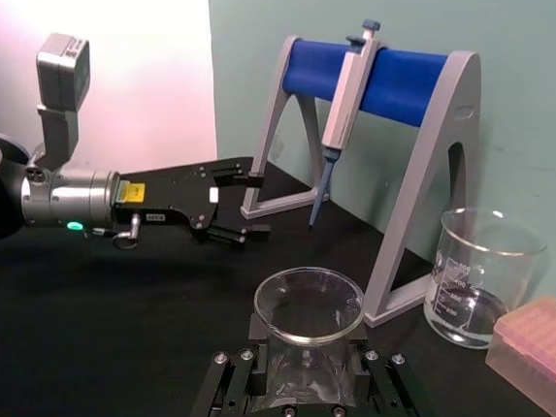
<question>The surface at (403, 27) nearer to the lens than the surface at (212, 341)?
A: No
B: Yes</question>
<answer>A</answer>
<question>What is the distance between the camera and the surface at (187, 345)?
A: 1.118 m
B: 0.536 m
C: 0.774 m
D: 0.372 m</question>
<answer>D</answer>
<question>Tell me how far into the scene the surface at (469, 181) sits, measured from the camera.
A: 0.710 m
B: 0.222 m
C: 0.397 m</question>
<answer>C</answer>
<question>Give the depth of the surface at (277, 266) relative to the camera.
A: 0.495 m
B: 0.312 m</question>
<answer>A</answer>
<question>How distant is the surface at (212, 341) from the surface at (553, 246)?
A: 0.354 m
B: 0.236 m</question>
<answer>A</answer>
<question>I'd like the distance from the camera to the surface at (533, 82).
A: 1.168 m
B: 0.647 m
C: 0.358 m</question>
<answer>C</answer>
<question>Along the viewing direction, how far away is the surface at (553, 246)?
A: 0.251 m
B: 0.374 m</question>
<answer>B</answer>
